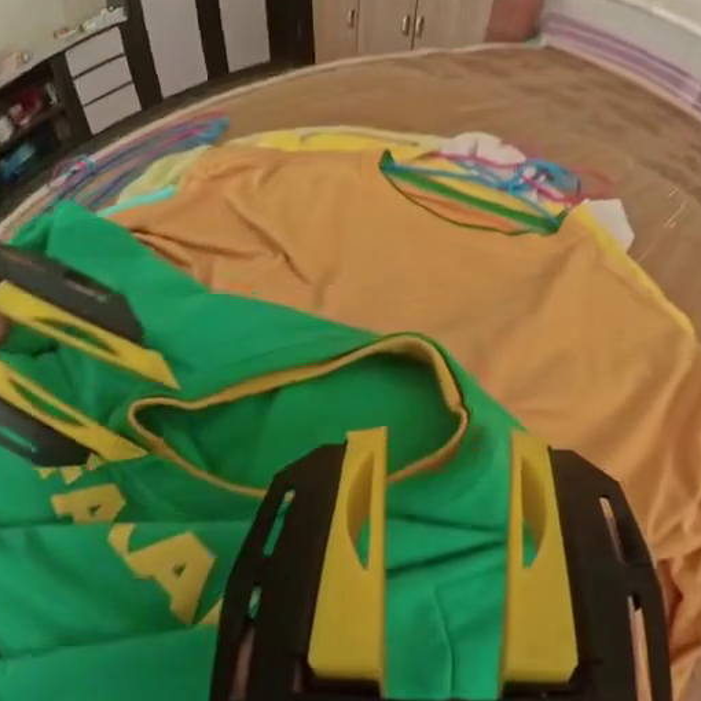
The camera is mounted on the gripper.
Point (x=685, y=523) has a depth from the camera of 18.3 centimeters.
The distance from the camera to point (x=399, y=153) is 47.9 centimeters.
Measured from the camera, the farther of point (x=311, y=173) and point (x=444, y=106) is point (x=444, y=106).
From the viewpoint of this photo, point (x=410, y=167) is 45.5 centimeters away.
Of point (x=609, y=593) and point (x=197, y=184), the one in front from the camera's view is point (x=609, y=593).
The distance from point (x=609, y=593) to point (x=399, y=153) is 52.5 centimeters.
